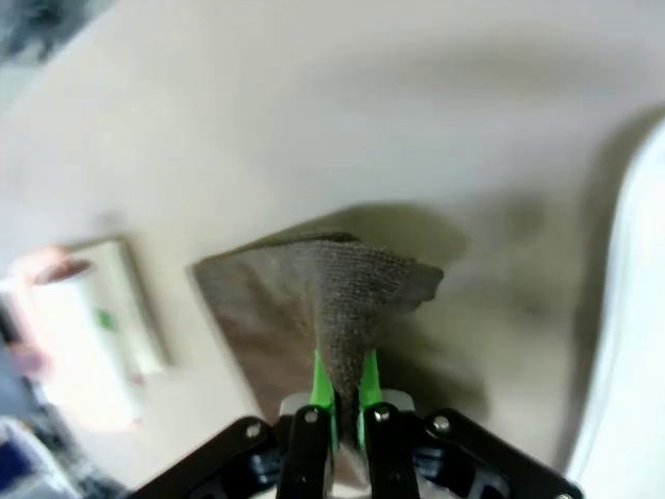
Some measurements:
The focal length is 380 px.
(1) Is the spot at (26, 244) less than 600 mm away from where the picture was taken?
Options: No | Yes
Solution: Yes
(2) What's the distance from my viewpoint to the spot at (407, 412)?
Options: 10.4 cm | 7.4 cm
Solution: 10.4 cm
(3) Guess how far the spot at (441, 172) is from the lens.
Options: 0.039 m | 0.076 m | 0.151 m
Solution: 0.151 m
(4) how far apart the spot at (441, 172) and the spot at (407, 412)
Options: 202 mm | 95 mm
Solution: 95 mm
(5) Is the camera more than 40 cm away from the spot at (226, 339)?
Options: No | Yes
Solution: No
